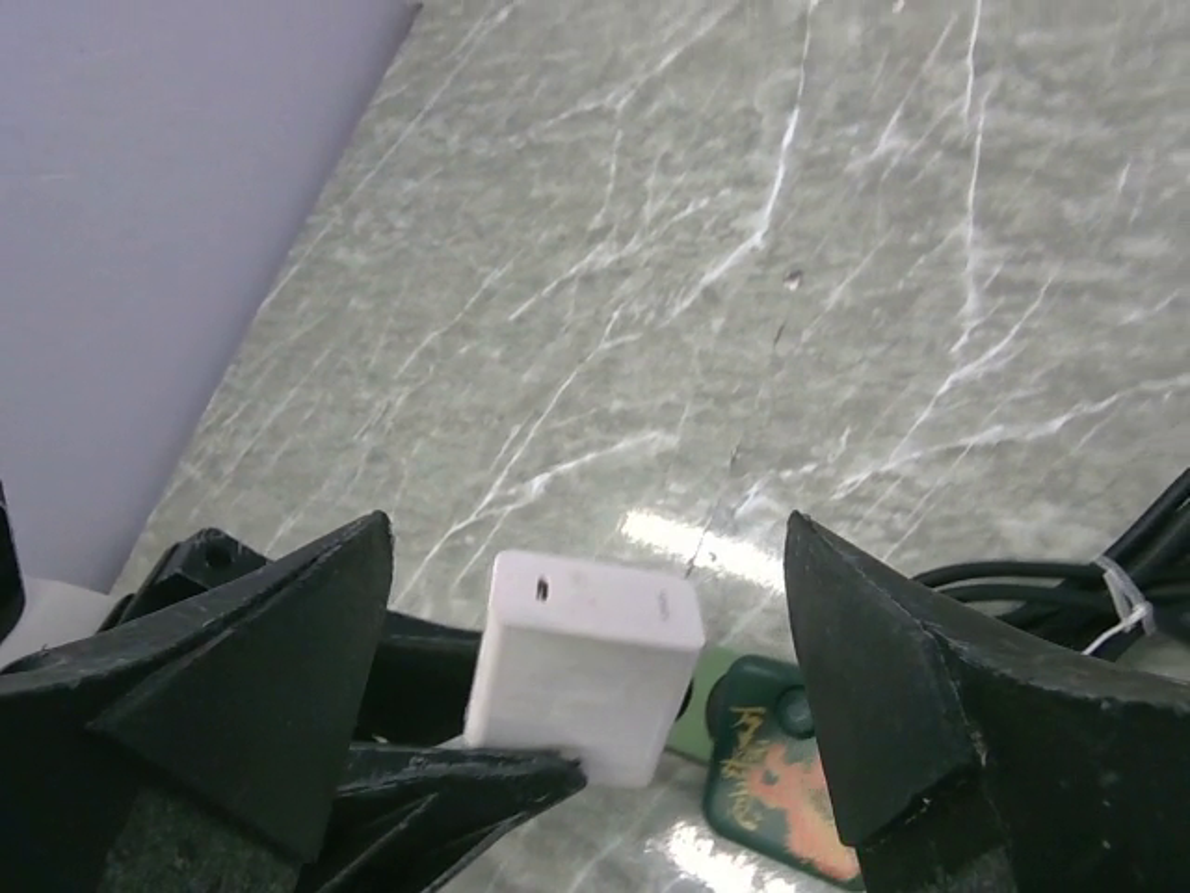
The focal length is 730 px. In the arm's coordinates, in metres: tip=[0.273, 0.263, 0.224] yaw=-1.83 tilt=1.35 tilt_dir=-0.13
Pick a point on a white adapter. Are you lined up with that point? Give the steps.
White adapter: pixel (588, 650)
Going straight down, the gripper lands at: (693, 590)
Error right in the image ≈ -0.019 m
Error up in the image ≈ -0.017 m
Image right, in the arm's axes = (cos(yaw), sin(yaw)) = (cos(-1.83), sin(-1.83)) = (-0.256, -0.967)
Image up, in the arm's axes = (-sin(yaw), cos(yaw)) = (0.967, -0.256)
Move = error right × image right + error up × image up = -0.019 × (-0.256, -0.967) + (-0.017) × (0.967, -0.256) = (-0.012, 0.023) m
Target = tip + move = (0.273, 0.263) + (-0.012, 0.023) = (0.261, 0.286) m
Distance to move = √((-0.012)² + 0.023²) = 0.026 m
Lined up (within 0.02 m)? 0.026 ≥ 0.02, so no
